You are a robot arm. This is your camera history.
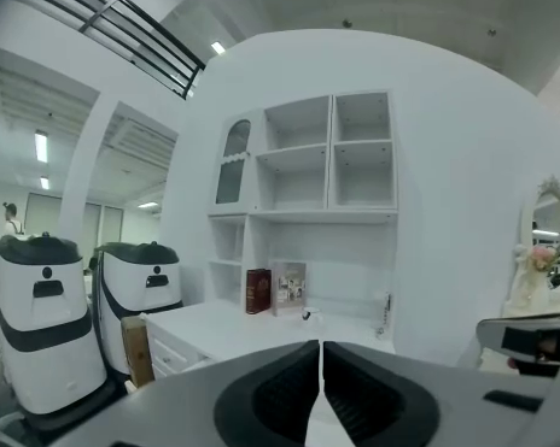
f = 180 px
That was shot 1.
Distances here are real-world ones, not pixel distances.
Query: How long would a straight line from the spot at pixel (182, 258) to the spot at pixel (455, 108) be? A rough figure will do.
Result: They're about 243 cm apart.
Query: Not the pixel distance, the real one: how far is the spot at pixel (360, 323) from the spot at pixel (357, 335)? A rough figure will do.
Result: Just about 14 cm.
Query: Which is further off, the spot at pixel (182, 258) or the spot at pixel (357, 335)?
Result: I think the spot at pixel (182, 258).
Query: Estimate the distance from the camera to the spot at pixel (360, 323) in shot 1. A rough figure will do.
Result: 72 cm or so.
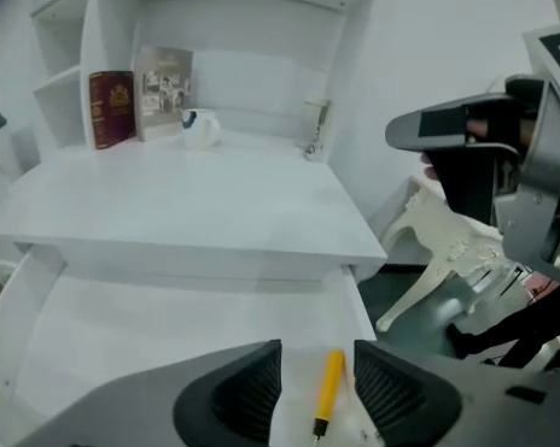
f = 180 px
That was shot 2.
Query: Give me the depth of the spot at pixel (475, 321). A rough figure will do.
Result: That's 85 cm.
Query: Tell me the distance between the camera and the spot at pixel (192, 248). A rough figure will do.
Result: The depth is 19 cm.
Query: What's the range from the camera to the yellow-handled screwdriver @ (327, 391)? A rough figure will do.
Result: The depth is 16 cm.
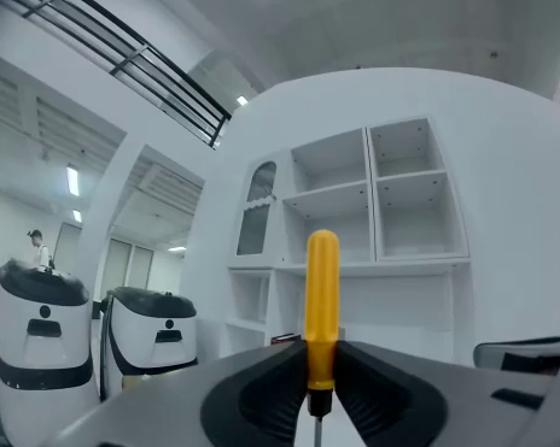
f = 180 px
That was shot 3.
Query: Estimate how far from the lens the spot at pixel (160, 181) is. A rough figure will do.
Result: Roughly 264 cm.
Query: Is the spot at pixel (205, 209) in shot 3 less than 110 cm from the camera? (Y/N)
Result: N
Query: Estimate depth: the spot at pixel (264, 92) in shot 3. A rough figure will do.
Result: About 256 cm from the camera.
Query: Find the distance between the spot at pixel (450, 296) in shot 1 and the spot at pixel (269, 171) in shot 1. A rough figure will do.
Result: They're about 125 cm apart.
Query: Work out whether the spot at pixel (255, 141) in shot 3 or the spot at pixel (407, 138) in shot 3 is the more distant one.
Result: Farther: the spot at pixel (255, 141) in shot 3
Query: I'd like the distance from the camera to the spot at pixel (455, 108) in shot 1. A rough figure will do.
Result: Around 75 cm.
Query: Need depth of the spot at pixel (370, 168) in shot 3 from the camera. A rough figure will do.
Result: Close to 67 cm.
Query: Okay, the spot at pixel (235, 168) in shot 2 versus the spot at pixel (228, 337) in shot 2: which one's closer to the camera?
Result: Closer: the spot at pixel (228, 337) in shot 2
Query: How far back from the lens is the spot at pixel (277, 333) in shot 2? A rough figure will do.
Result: Approximately 23 cm.
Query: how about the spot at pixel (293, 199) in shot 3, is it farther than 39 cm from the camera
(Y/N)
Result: Y
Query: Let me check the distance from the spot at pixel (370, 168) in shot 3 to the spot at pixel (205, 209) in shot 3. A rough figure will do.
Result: Looks like 177 cm.
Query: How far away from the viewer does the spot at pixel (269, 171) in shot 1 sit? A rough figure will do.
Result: I'd estimate 114 cm.
